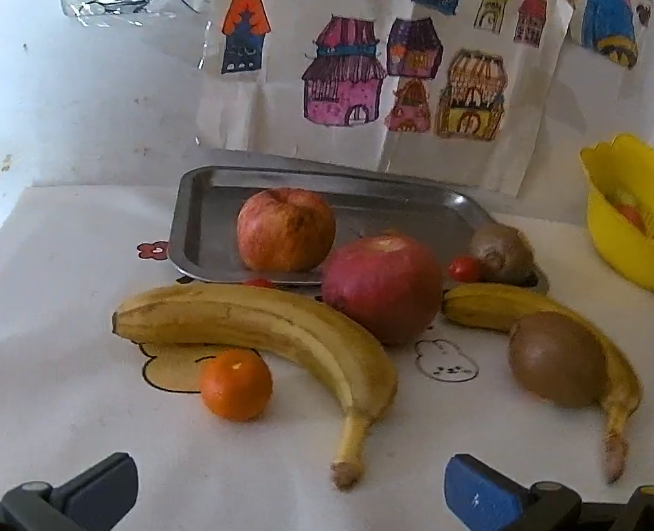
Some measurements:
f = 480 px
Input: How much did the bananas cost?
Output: I can't tell their price from a photo.
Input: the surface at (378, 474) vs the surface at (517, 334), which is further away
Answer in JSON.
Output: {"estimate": "surface at (517, 334)"}
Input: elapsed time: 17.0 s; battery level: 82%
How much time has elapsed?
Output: 17.0 s
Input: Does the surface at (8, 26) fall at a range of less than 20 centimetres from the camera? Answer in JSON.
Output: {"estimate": false}
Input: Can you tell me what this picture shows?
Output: Various fruits, including bananas, lie on and around a metal tray on a white-covered table, with a yellow bowl to the right, colorful drawings of houses behind and two gripper fingers at the bottom.
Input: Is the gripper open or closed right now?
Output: It's open.
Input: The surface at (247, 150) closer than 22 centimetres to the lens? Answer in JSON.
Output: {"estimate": false}
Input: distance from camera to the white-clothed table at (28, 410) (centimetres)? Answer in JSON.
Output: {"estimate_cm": 19.0}
